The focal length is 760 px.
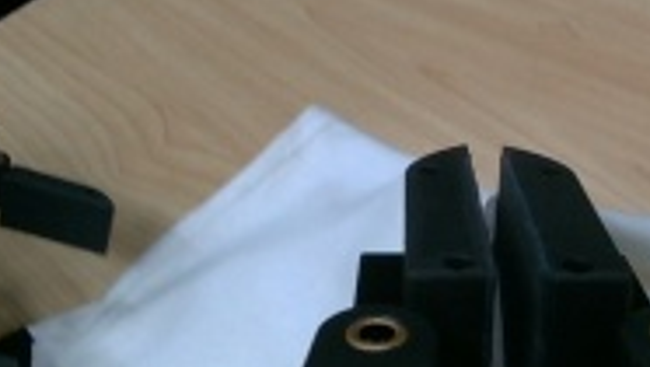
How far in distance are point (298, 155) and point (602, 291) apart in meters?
0.255

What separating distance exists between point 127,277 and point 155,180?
0.062m

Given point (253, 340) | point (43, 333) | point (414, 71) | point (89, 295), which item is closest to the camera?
point (253, 340)

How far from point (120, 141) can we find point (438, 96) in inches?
6.24

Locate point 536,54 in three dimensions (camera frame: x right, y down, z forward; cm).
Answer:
(10.0, -6.1, 34.9)

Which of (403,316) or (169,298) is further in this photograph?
(169,298)

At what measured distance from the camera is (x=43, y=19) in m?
0.491

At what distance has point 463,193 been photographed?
0.094 m

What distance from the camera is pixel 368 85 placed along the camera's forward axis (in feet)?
1.200

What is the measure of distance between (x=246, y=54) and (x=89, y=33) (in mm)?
114

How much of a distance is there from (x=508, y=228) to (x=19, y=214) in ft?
0.771

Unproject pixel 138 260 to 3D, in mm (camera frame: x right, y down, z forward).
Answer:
(-75, 31, 320)

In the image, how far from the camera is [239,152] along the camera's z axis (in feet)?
1.176

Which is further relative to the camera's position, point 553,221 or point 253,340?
point 253,340

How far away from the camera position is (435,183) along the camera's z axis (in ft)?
0.324

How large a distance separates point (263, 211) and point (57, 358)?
0.300 feet

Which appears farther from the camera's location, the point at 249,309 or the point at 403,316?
the point at 249,309

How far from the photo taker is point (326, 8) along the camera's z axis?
16.47 inches

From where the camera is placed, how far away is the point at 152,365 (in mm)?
280

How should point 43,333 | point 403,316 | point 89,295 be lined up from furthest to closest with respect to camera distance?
point 89,295 > point 43,333 > point 403,316

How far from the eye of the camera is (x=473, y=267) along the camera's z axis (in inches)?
3.00

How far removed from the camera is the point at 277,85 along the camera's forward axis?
384 mm

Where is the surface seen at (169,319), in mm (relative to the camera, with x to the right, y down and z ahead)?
(-56, 50, 291)
